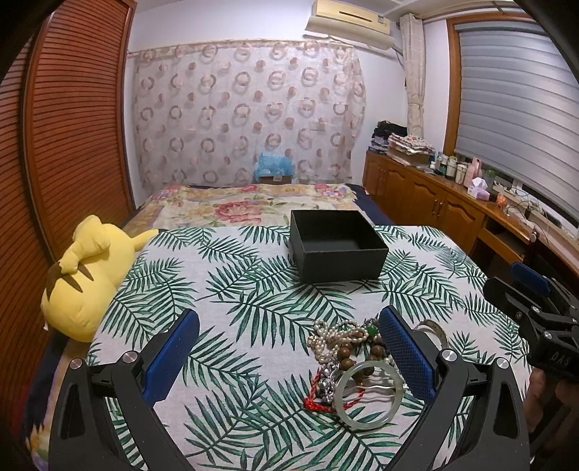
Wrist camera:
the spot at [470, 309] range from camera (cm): 26
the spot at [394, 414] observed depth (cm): 16
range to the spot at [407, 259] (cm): 37
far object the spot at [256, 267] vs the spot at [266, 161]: spot at [266, 161]
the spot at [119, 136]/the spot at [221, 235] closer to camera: spot at [221, 235]
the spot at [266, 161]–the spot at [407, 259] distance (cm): 190
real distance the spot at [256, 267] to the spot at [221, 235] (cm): 12
